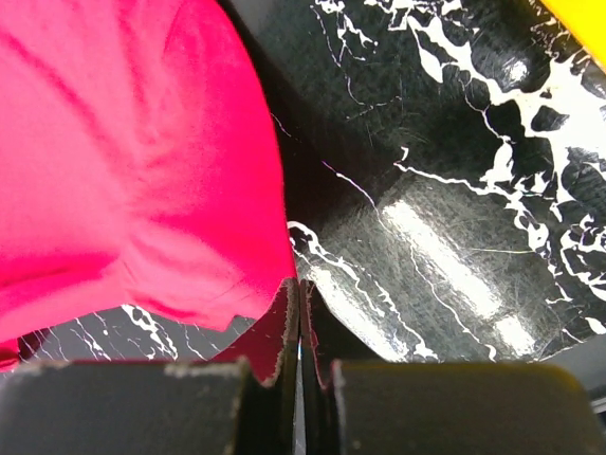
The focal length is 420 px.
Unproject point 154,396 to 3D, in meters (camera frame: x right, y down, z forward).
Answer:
(-0.012, 0.013, 0.032)

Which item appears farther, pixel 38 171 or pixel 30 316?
pixel 30 316

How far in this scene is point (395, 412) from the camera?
0.103ft

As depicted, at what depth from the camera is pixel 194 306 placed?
0.928ft

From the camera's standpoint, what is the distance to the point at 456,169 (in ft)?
0.624

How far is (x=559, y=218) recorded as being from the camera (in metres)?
0.177

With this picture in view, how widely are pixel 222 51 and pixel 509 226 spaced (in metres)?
0.168

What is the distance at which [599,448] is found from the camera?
30 mm

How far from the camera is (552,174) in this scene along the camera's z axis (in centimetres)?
17.2

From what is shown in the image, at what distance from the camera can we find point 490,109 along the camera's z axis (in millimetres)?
175

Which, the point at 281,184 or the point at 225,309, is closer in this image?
the point at 281,184

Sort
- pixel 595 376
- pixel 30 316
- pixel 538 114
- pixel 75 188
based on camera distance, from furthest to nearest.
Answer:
pixel 30 316
pixel 75 188
pixel 595 376
pixel 538 114

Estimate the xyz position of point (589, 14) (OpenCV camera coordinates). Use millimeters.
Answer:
(100, -74, 144)

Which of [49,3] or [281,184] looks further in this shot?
[49,3]

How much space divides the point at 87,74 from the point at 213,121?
106 millimetres

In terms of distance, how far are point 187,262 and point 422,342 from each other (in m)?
0.155

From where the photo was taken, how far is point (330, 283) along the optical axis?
0.805 ft

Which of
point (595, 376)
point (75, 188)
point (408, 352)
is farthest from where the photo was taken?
point (75, 188)

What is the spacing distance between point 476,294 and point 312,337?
14.1 cm

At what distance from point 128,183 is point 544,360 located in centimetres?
27.5

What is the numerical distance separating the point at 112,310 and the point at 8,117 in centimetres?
17.8

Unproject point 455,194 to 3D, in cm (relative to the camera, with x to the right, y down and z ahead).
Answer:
(7.1, -1.6, 19.4)

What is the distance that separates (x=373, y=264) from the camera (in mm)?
227
